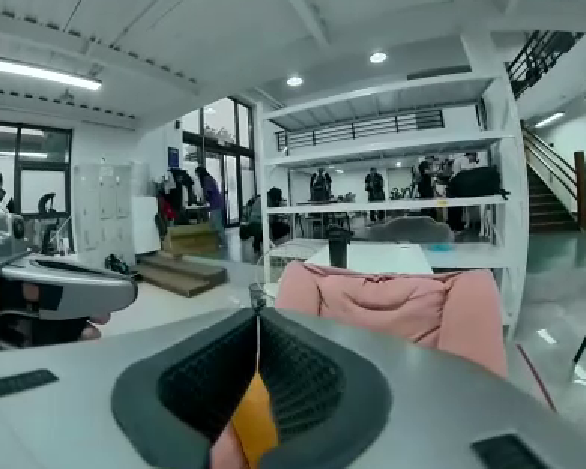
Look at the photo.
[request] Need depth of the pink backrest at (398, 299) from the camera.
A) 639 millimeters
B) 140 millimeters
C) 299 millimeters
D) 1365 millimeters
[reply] A
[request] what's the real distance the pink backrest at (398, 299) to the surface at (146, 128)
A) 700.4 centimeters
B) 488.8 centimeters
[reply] B
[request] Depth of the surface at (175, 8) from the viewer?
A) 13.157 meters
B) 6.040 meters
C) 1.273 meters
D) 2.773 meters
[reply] C
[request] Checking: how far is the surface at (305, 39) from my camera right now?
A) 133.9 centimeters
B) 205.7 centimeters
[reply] B
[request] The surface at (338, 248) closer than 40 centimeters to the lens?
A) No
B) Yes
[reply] A
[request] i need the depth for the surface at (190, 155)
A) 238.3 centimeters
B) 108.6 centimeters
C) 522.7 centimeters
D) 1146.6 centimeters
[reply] C
